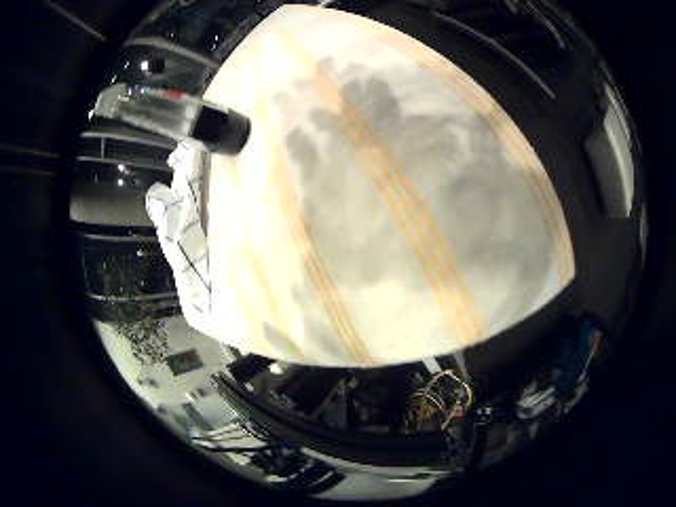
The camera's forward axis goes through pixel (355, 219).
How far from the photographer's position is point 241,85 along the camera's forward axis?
0.191 m

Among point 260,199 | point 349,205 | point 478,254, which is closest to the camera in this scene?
point 478,254

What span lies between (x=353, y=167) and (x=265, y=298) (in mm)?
137

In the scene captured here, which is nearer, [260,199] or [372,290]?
[372,290]

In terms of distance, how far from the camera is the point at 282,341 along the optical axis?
11.3cm

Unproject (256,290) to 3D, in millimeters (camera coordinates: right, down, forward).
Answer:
(-96, 78, 128)

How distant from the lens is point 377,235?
0.087m

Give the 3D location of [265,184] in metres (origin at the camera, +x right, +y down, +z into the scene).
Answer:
(-0.080, -0.021, 0.127)

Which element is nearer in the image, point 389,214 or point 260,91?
point 389,214

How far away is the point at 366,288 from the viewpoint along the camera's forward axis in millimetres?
87

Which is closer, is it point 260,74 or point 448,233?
point 448,233

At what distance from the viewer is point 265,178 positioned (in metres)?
0.128

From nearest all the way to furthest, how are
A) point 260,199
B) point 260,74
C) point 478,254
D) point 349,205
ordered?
point 478,254, point 349,205, point 260,199, point 260,74

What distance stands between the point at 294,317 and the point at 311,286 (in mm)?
38

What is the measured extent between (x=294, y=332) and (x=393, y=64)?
0.727ft

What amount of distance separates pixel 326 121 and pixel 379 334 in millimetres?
146

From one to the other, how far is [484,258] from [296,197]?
0.397ft

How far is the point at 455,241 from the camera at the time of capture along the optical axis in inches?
2.81

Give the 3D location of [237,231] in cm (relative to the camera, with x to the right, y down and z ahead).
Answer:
(-12.6, 2.3, 14.4)

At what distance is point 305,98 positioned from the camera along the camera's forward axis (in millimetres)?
117

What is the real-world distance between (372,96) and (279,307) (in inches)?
6.94

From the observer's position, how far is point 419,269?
77 millimetres

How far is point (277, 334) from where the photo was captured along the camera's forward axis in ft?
0.379
